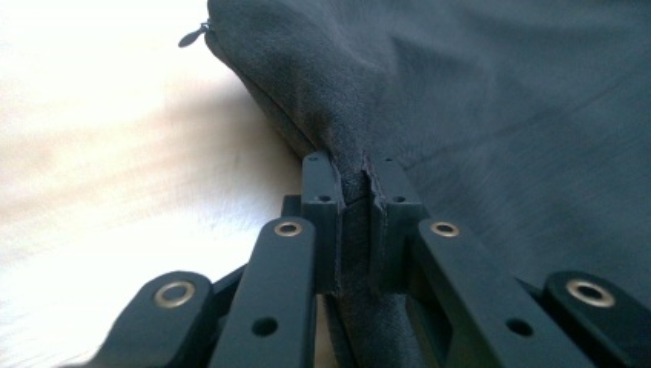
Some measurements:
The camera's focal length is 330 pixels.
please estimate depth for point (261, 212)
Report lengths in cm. 14.7 cm
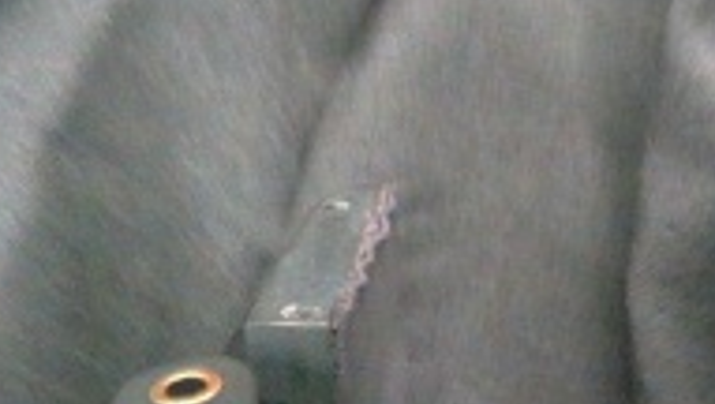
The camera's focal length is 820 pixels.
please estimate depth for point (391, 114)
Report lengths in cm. 13.0 cm
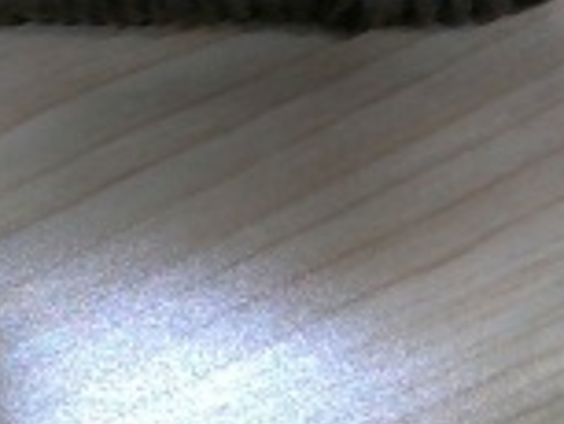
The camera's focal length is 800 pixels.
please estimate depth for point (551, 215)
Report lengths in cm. 10.9 cm
